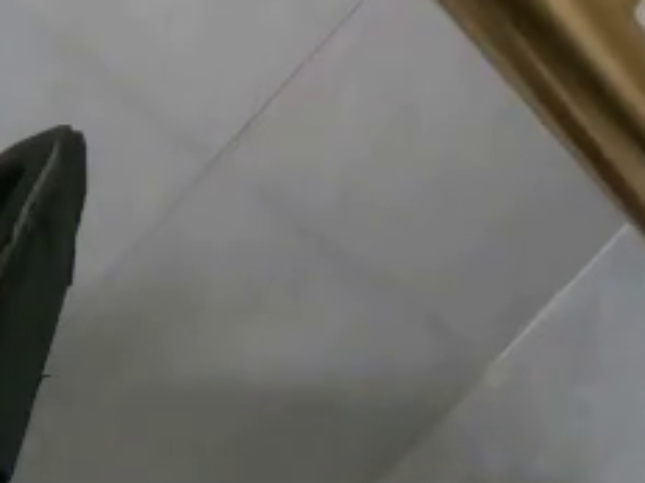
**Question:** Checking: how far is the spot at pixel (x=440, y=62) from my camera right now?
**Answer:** approximately 69 cm

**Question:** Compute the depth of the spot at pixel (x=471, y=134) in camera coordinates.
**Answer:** approximately 74 cm

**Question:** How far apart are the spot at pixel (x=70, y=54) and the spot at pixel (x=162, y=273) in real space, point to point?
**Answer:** approximately 19 cm

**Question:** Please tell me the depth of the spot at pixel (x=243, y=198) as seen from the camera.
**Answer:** approximately 69 cm

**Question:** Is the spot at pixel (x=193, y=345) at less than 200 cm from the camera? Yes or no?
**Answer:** yes

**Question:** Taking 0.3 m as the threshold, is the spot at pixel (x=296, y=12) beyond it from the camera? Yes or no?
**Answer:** yes

